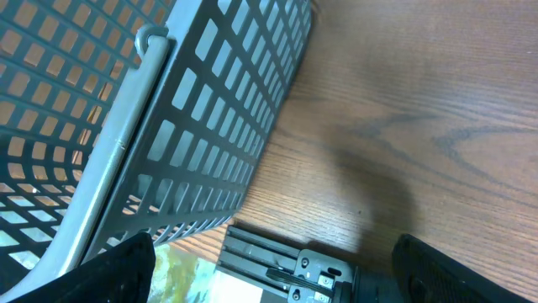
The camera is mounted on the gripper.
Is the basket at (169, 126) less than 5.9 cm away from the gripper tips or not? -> No.
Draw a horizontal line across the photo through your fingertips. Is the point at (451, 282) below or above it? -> Below.
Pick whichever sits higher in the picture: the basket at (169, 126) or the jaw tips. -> The basket at (169, 126).
